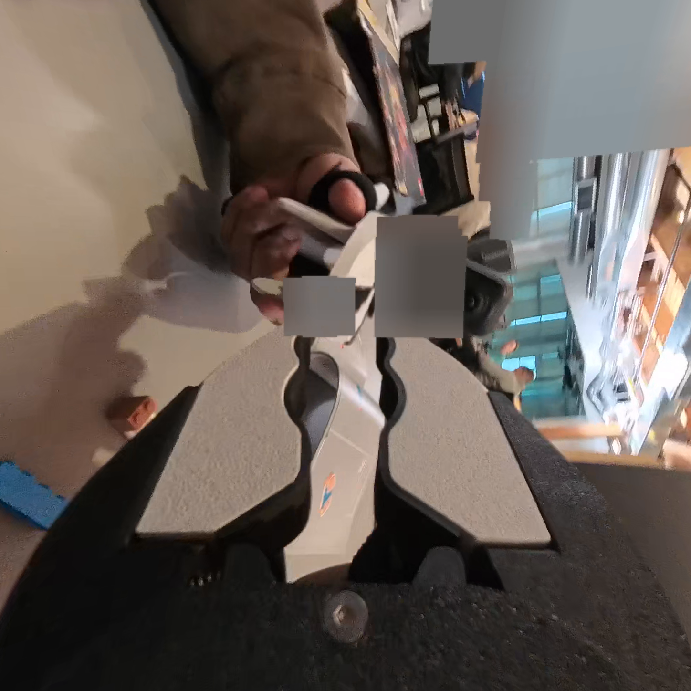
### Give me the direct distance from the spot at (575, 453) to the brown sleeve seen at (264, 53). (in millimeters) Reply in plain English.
About 616 millimeters.

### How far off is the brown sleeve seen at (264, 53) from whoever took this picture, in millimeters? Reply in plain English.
The camera is 251 millimeters from the brown sleeve seen at (264, 53).

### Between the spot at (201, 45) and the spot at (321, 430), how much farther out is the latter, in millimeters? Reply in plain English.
About 115 millimeters.

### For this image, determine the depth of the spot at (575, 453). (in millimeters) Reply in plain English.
The spot at (575, 453) sits about 570 millimeters away.

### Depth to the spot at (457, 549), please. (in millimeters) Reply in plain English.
Approximately 63 millimeters.

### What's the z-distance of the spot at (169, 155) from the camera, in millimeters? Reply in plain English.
Looks like 240 millimeters.

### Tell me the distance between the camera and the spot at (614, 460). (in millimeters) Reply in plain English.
It's about 552 millimeters away.

